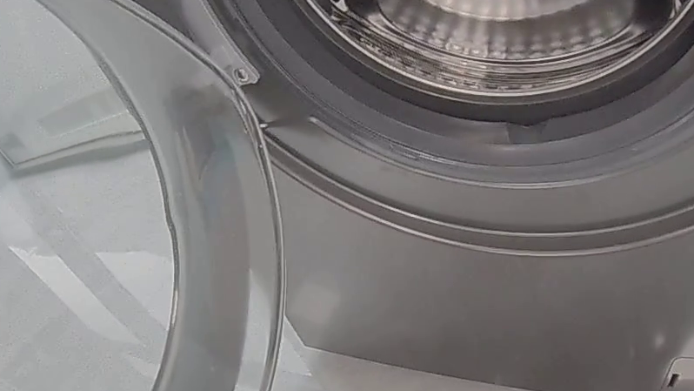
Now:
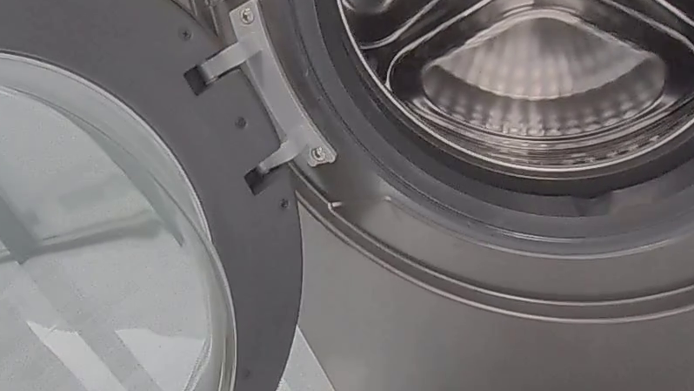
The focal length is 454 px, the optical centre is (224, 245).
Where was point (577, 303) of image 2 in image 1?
[515, 236]
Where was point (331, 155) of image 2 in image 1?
[255, 76]
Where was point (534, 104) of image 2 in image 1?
[498, 26]
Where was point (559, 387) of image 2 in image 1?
[499, 319]
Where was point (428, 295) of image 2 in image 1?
[363, 221]
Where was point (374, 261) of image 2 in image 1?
[307, 185]
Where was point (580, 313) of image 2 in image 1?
[518, 246]
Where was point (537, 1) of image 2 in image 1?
out of view
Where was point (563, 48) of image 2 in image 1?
out of view
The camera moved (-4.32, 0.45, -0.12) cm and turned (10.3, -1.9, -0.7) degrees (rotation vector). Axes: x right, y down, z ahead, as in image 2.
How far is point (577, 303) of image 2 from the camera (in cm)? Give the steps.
Same point in image 1: (515, 236)
Lens distortion: too large to triangulate
Depth by eye ~ 28.1 cm
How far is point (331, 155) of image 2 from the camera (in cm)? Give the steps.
Same point in image 1: (255, 76)
Lens distortion: small
Without the rotation = (255, 76) rotated by (-10.3, 1.9, 0.7) degrees = (270, 164)
Shift in x = 270 - 331 = -61 px
Pixels from centre = 270 - 224 = 46 px
Depth = (focal length * move right - pixels from centre * move ahead) / shift = (454 * (-4.32) - 46 * (-0.12)) / (-61) = (-1961.28 - (-5.52)) / (-61) = -1955.76 / (-61) = 32.1 cm
